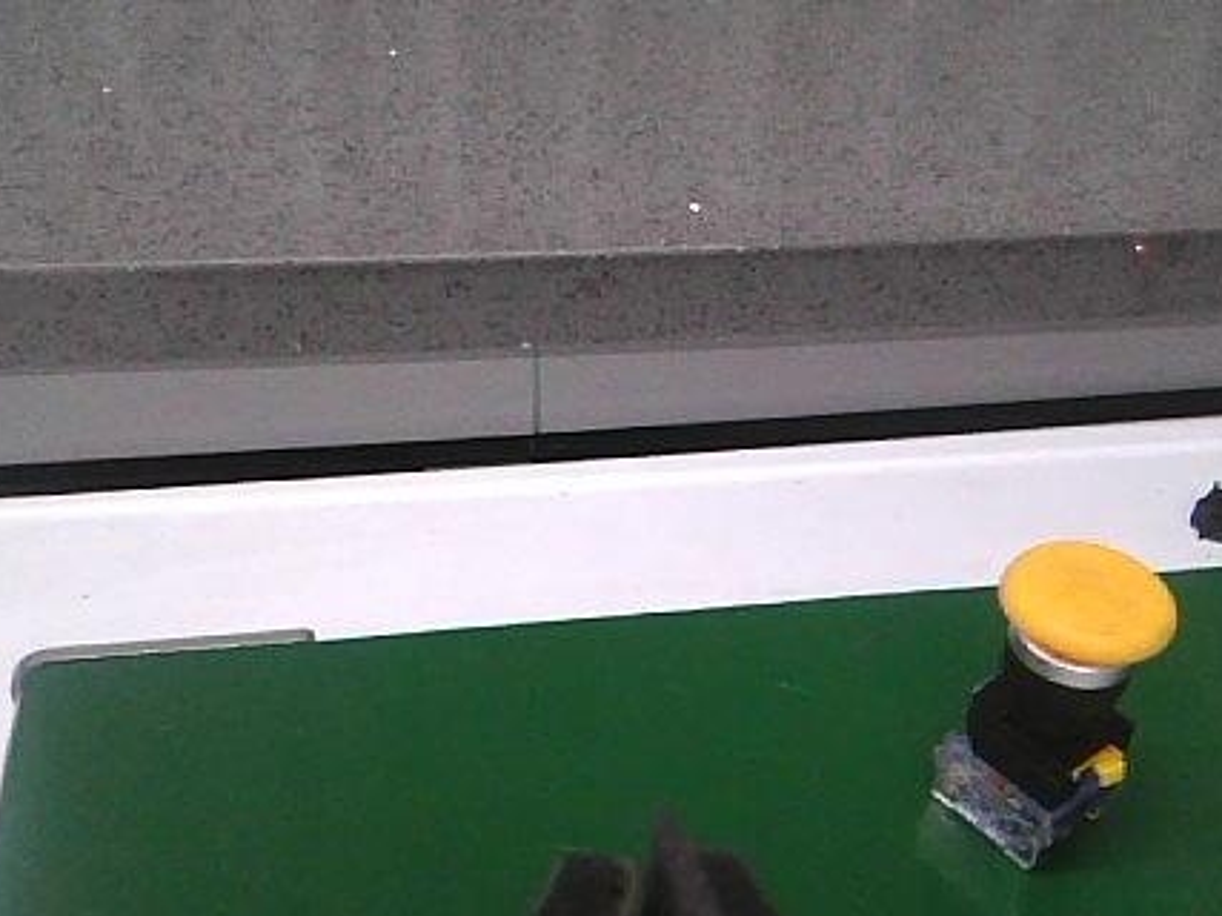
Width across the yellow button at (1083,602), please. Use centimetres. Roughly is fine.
roughly 4 centimetres

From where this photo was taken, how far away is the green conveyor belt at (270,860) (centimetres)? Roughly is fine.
roughly 34 centimetres

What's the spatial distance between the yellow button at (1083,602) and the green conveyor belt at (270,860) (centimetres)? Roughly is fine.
roughly 20 centimetres

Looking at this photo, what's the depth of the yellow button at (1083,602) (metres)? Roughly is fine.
roughly 0.31 metres

